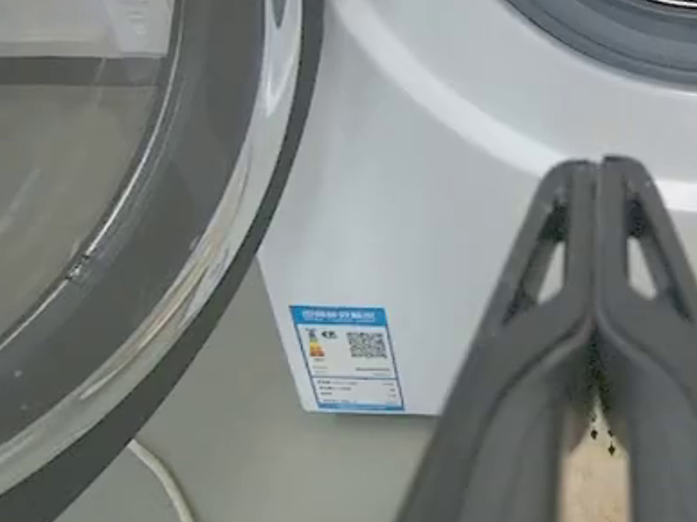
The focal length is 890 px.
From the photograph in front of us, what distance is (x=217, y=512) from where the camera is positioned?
28.50 inches

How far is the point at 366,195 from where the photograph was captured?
575 mm

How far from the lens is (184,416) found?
799 mm

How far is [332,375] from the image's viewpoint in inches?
27.39

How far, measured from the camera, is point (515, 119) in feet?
1.732

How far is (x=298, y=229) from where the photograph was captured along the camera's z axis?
1.989ft

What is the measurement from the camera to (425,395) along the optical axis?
684 mm

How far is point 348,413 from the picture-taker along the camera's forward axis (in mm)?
722
